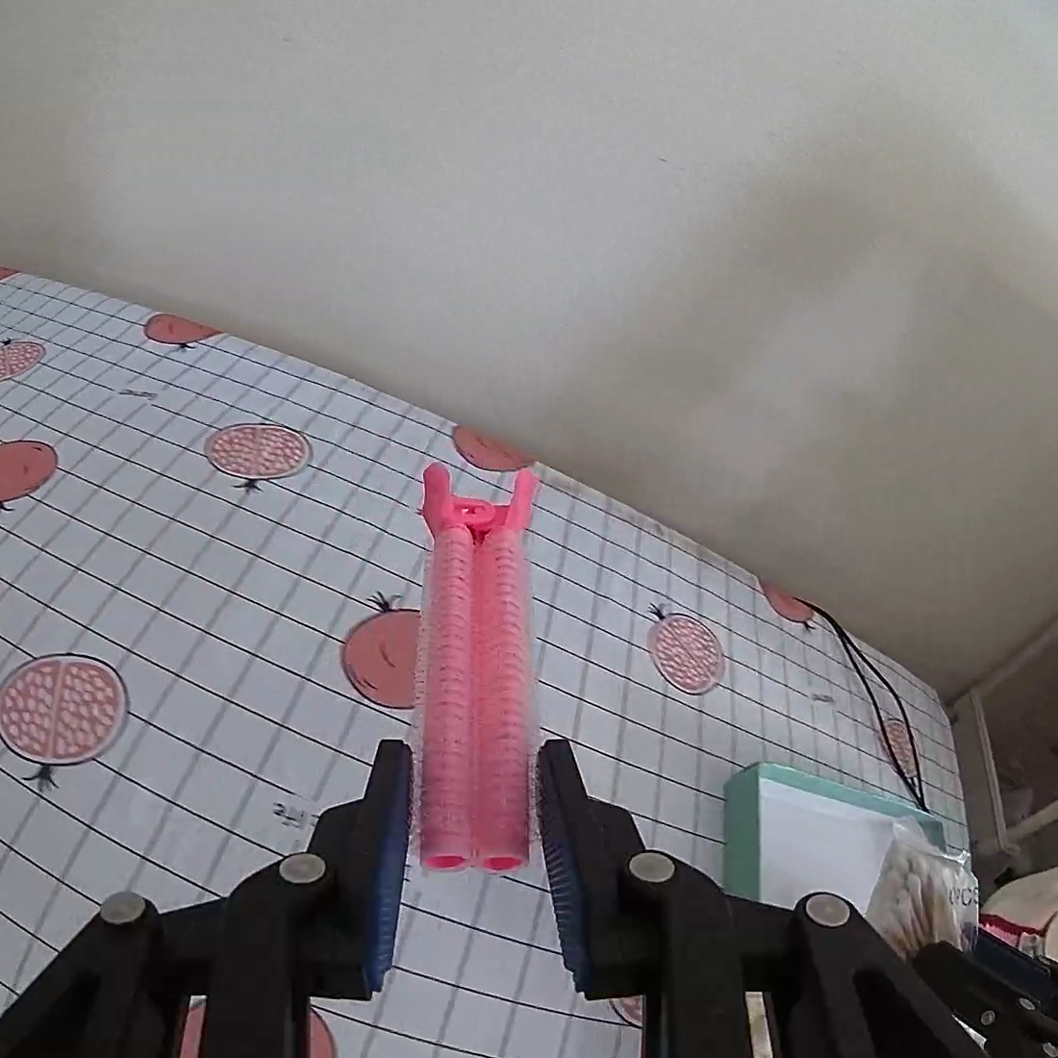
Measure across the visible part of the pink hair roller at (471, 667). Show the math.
True size ~ 2.3 cm
Opposite edges: (424, 667), (530, 668)
Apparent size = sqrt((530 - 424)**2 + (668 - 667)**2) = 106 px
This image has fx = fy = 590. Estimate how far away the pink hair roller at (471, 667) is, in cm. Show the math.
Depth = focal length * true size / apparent size = 590 * 2.3 / 106 = 12.8 cm
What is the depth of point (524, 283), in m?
0.42
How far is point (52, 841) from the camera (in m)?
0.20
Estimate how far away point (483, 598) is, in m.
0.14
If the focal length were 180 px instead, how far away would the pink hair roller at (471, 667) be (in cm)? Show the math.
Depth = focal length * true size / apparent size = 180 * 2.3 / 106 = 3.9 cm
